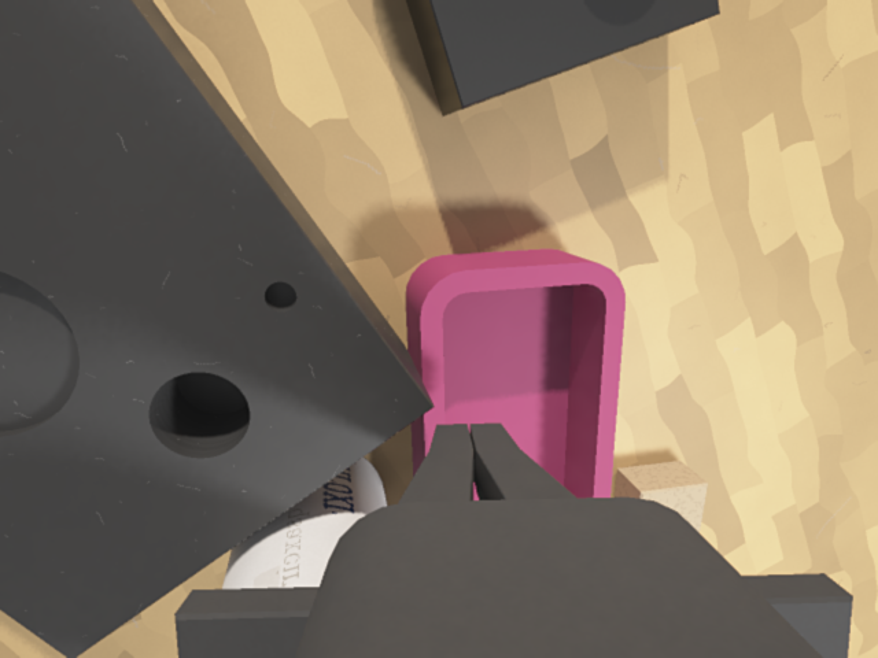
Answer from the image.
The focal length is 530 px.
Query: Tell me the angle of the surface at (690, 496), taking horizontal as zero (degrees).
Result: 0 deg.
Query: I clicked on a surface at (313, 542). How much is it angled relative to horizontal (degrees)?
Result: 90 deg.
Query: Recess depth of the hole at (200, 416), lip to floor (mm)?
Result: 27 millimetres.
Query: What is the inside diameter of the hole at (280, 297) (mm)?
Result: 8 millimetres.
